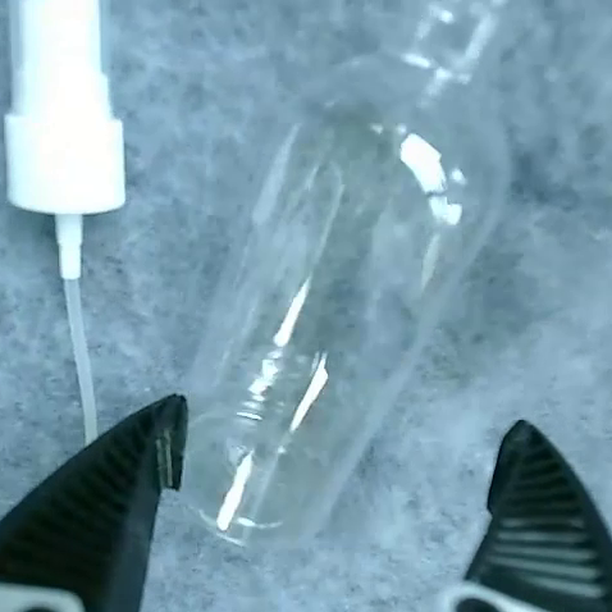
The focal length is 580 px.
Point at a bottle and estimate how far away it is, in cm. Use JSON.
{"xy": [377, 208], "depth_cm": 11.9}
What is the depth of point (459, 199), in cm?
11.7
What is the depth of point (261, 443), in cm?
15.0
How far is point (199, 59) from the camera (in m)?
0.107
